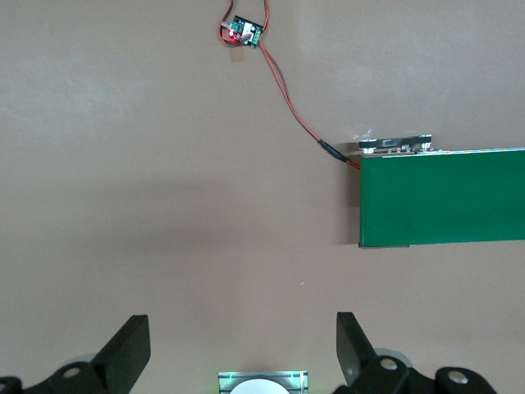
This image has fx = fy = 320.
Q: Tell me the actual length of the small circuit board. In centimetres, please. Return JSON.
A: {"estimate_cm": 4.9}
